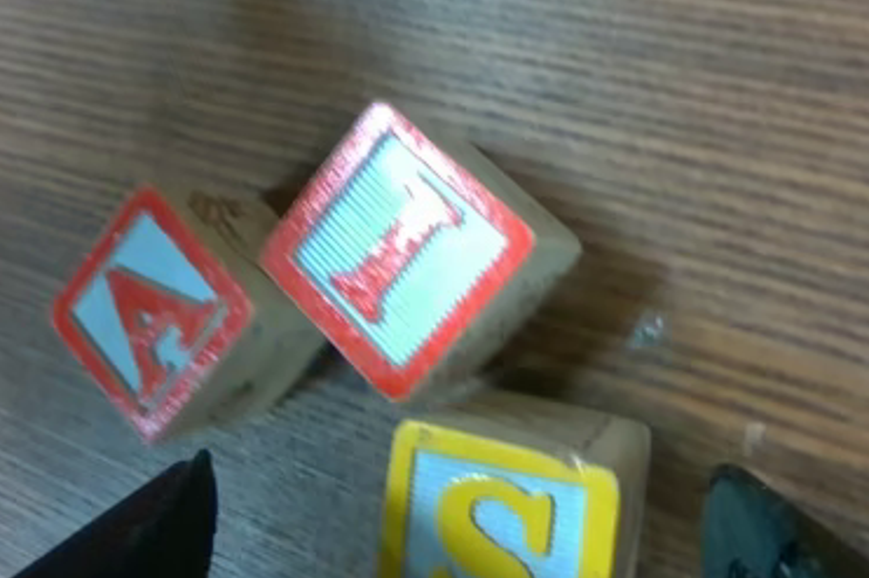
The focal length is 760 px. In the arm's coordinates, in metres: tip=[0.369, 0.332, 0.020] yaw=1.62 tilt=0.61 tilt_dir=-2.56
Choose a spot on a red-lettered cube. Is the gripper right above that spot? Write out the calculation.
Red-lettered cube: at (181, 328)
Where the gripper would land: (457, 501)
Gap right in the image ≈ -0.043 m
Gap up in the image ≈ 0.021 m
Image right, in the arm's axes = (cos(yaw), sin(yaw)) = (cos(1.62), sin(1.62)) = (-0.049, 0.999)
Image up, in the arm's axes = (-sin(yaw), cos(yaw)) = (-0.999, -0.049)
Move = gap right × image right + gap up × image up = -0.043 × (-0.049, 0.999) + 0.021 × (-0.999, -0.049) = (-0.019, -0.044) m
Target = tip + move = (0.369, 0.332) + (-0.019, -0.044) = (0.350, 0.288) m
Length of the move = √((-0.019)² + (-0.044)²) = 0.048 m
Lined up (within 0.02 m)? 0.048 ≥ 0.02, so no
